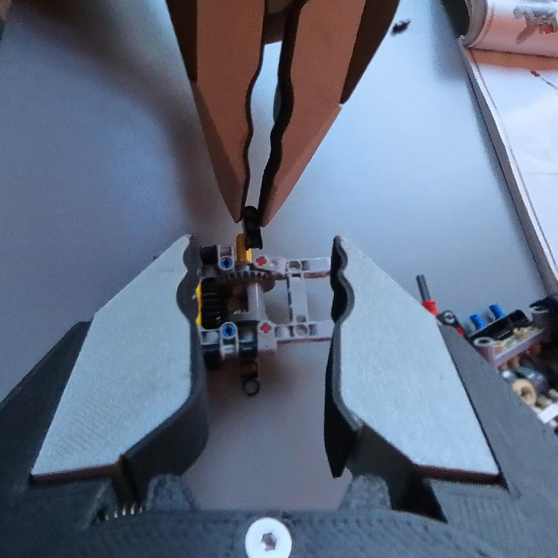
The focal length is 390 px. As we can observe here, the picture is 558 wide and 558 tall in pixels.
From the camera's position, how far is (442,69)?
30.7 cm

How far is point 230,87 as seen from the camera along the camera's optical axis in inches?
5.99

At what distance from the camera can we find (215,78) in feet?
0.49

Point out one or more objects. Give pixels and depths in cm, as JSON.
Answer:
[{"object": "yellow pin", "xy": [243, 248], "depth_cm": 18.5}]

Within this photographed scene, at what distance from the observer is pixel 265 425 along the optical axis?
0.579ft

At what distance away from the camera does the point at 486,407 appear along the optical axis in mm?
74

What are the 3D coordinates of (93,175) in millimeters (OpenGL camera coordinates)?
(-103, 57, -210)

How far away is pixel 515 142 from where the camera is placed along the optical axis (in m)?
0.28

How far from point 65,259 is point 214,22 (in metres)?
0.13

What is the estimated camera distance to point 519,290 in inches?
9.33

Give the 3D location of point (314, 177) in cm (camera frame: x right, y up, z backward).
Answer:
(2.1, 6.3, -24.0)

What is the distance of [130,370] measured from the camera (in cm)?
7.9
